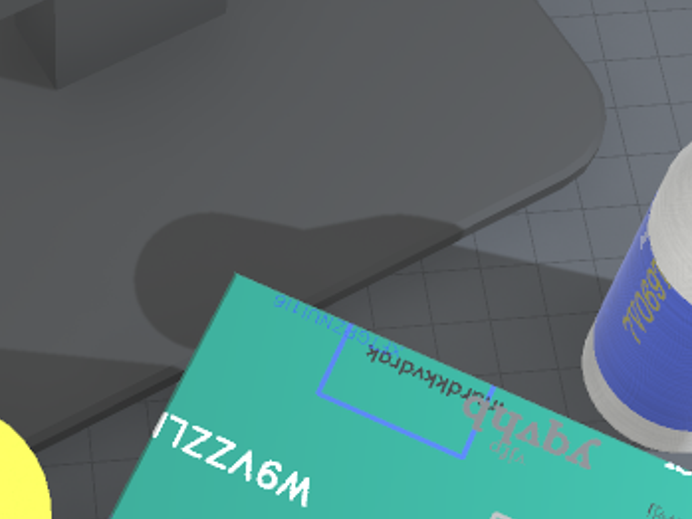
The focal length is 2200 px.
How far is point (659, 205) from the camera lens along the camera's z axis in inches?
20.60

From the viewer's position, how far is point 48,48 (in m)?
0.596

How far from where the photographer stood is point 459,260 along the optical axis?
61.2 centimetres

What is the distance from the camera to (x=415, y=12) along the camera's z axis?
0.633 meters

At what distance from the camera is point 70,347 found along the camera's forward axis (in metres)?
0.574

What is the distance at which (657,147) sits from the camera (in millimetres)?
635

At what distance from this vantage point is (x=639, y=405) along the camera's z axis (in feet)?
1.889
